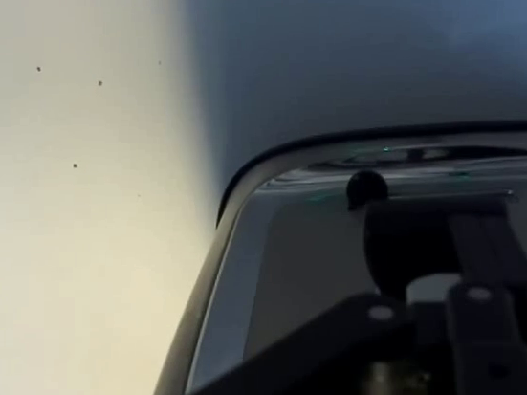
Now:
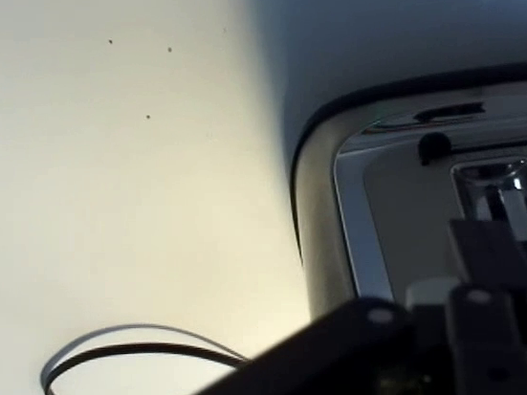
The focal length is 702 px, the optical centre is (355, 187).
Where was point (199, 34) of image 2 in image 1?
[130, 64]
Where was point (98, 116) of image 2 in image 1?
[20, 158]
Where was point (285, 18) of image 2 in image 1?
[223, 50]
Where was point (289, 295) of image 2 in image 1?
out of view
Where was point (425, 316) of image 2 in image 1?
on the gripper
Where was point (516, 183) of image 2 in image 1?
hidden
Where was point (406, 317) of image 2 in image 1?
on the gripper
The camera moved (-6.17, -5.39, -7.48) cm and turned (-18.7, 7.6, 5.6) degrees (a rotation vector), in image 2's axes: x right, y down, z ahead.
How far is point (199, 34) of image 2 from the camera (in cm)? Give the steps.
In image 1: (130, 64)
Lens distortion: small
Without the rotation = (130, 64) rotated by (18.7, -7.6, -5.6) degrees = (-39, -179)
Shift in x = -39 - 199 = -238 px
Pixels from centre = -39 - 355 = -394 px
Depth = (focal length * move right - pixels from centre * move ahead) / shift = (702 * (-6.17) - (-394) * (-7.48)) / (-238) = (-4331.34 - 2947.12) / (-238) = -7278.46 / (-238) = 30.6 cm
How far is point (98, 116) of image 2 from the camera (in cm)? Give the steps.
In image 1: (20, 158)
Lens distortion: small
Without the rotation = (20, 158) rotated by (18.7, -7.6, -5.6) degrees = (-144, -52)
Shift in x = -144 - 98 = -242 px
Pixels from centre = -144 - 355 = -499 px
Depth = (focal length * move right - pixels from centre * move ahead) / shift = (702 * (-6.17) - (-499) * (-7.48)) / (-242) = (-4331.34 - 3732.52) / (-242) = -8063.86 / (-242) = 33.3 cm
